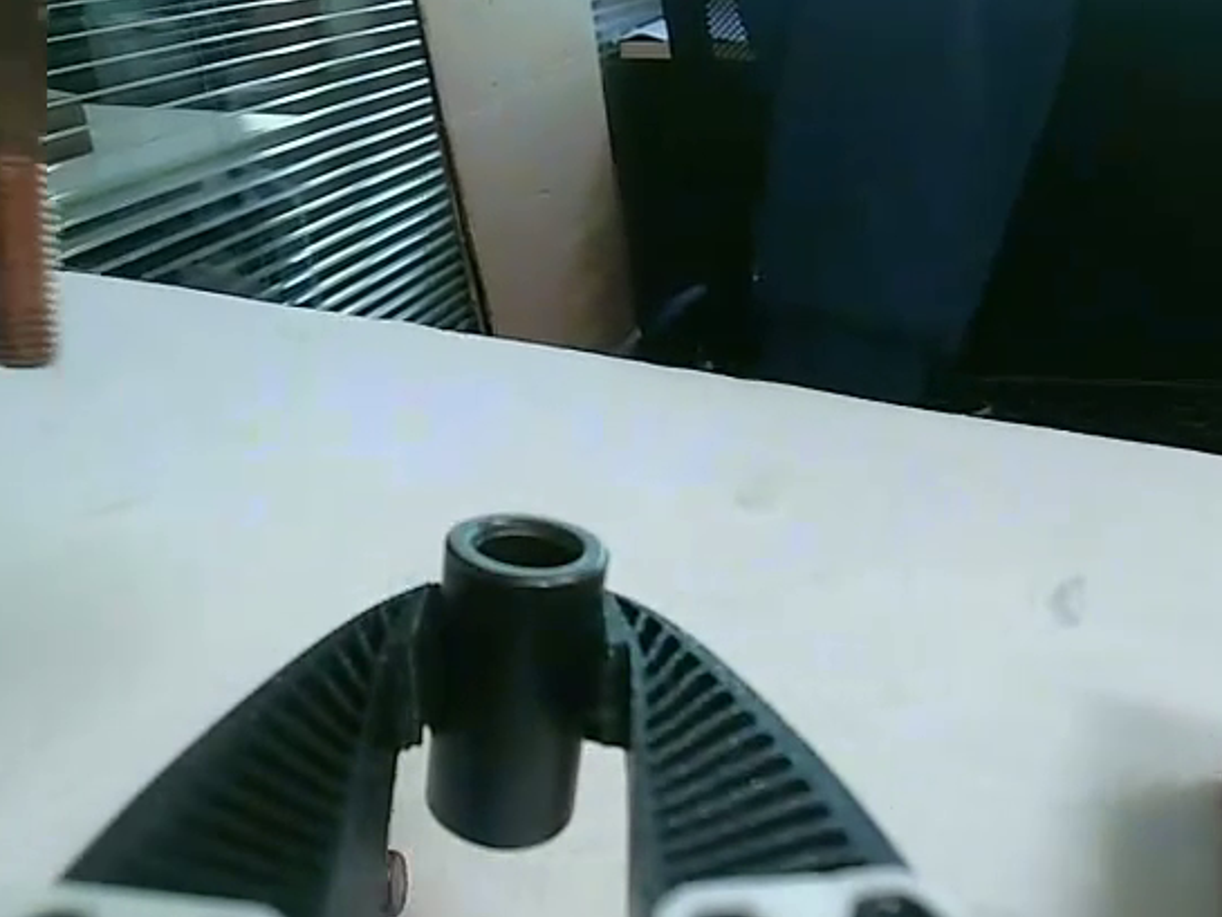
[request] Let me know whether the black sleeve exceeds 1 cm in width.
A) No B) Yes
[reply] B
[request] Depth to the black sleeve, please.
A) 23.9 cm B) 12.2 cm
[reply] B
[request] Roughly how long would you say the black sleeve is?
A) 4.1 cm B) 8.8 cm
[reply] A
